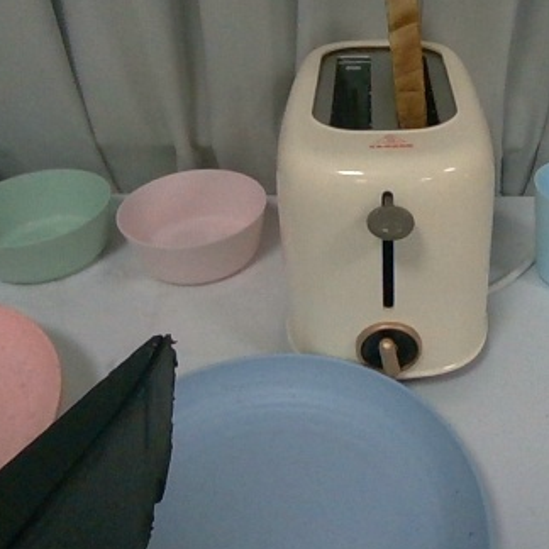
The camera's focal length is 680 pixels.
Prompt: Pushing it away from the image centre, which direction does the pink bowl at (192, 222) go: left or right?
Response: left

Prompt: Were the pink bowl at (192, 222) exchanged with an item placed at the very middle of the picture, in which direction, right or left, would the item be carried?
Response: left

